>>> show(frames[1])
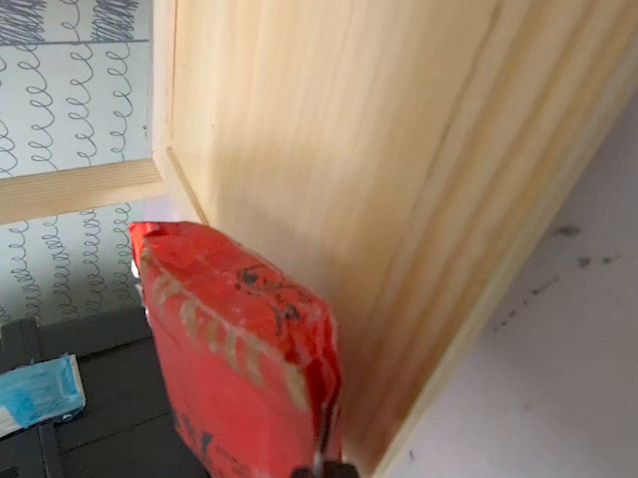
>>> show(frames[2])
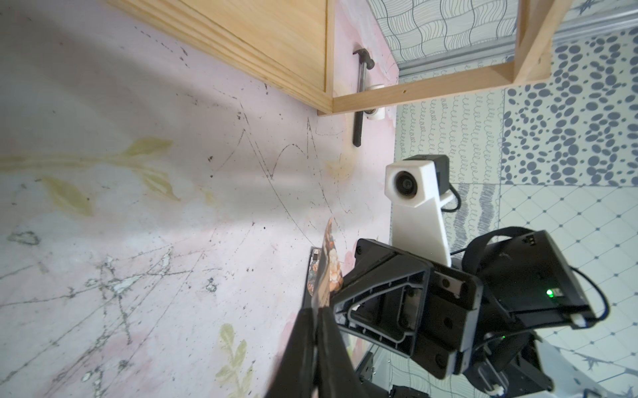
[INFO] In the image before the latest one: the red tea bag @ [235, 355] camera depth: 104mm
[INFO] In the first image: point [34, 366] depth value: 381mm
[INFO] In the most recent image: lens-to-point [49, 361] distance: 115mm
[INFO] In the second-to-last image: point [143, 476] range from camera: 356mm
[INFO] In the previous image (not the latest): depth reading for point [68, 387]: 376mm
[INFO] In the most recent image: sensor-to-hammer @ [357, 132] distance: 413mm
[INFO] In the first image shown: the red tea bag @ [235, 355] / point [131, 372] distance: 340mm
